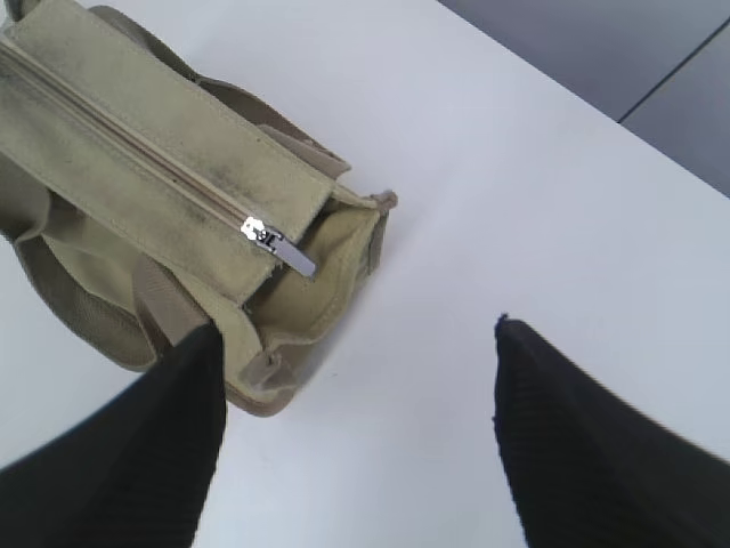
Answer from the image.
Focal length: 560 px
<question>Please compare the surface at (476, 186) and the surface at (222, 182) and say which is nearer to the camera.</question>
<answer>The surface at (222, 182).</answer>
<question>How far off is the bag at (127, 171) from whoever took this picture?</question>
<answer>27.7cm.</answer>
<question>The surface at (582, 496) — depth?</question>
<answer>7.7cm.</answer>
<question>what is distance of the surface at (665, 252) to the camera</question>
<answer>44.3cm.</answer>
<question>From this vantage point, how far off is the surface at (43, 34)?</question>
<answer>28.4cm.</answer>
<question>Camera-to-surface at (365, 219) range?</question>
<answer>27.4cm.</answer>
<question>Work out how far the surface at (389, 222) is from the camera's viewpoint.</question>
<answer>44.4cm.</answer>
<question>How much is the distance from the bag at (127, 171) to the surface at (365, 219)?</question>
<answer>12.0cm.</answer>
